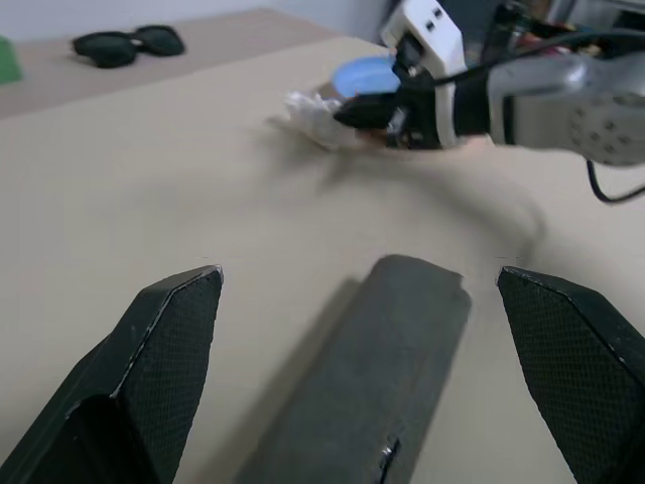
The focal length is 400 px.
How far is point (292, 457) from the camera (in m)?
0.14
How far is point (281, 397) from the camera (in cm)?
19.4
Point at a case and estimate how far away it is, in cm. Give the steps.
Location: (374, 364)
Edge pixels: (315, 358), (426, 431)
Apparent size = sqrt((426 - 315)^2 + (431 - 358)^2) = 133 px
True size ≈ 5.6 cm
Distance from the camera = focal length * true size / apparent size = 400 * 5.6 / 133 = 16.8 cm
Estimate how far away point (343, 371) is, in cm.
17.2
